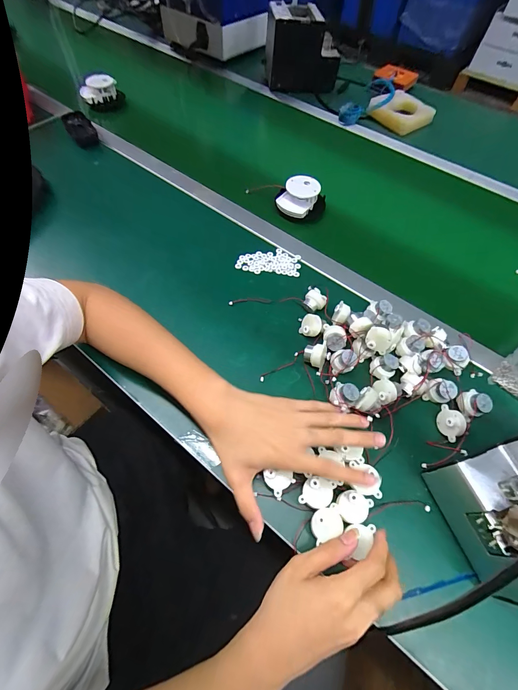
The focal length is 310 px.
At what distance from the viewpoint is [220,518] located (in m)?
0.482

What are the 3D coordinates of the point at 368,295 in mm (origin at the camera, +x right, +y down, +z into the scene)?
(181, -82, 519)

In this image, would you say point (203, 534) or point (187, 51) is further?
point (187, 51)

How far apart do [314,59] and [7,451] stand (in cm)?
116.4

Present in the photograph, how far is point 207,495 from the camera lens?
0.496 metres

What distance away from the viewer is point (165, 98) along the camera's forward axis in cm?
106.5

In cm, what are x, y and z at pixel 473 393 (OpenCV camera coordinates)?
(28.6, 6.4, 41.9)

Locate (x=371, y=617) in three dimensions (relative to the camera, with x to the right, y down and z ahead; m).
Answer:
(0.097, 0.236, 0.272)

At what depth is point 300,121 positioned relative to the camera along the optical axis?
85.7 cm

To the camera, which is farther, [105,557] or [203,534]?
[203,534]

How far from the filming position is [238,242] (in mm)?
564

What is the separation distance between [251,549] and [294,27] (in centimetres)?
120.9

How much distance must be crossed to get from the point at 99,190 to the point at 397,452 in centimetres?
69.2

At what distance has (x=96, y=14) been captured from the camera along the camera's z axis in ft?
3.562

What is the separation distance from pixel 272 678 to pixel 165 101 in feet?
4.633

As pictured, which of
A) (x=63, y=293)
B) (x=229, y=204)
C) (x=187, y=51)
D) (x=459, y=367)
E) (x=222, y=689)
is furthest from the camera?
(x=187, y=51)

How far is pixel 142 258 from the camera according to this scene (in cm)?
53.3

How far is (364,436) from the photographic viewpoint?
340 mm

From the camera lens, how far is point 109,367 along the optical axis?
0.431 metres

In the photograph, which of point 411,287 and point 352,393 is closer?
point 352,393

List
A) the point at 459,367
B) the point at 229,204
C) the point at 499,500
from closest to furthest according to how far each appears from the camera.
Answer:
1. the point at 499,500
2. the point at 459,367
3. the point at 229,204

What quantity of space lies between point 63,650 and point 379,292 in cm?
58.3

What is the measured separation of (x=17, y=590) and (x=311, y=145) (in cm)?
104.6
